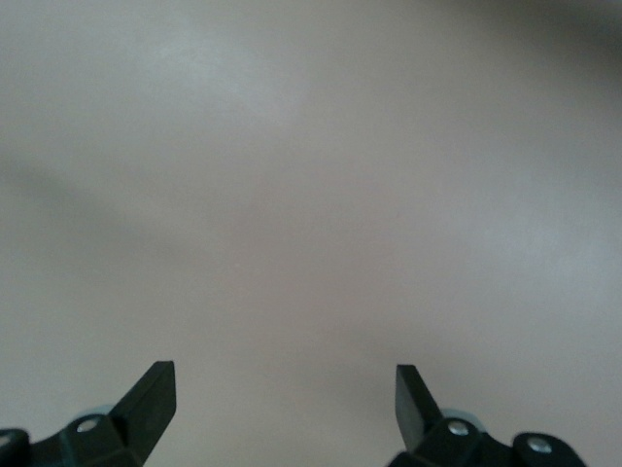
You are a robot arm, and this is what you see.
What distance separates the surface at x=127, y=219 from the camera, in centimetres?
50.0 cm
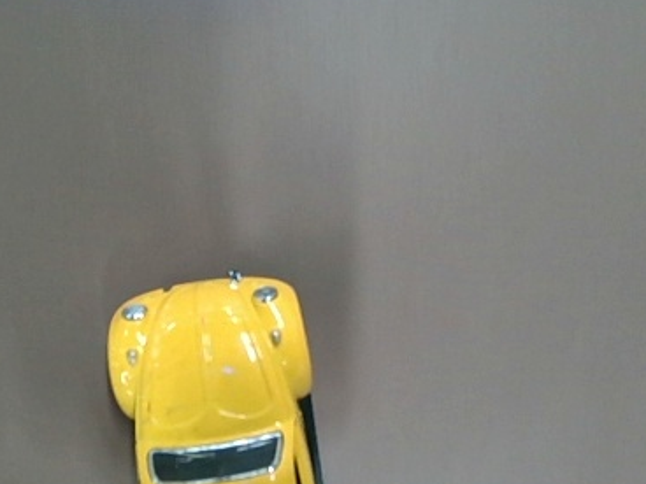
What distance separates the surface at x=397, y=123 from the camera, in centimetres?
17.4 cm
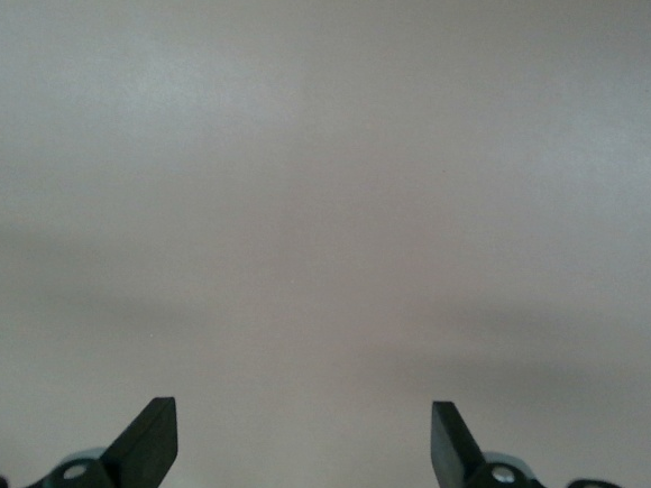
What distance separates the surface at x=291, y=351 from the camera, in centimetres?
54.2 cm
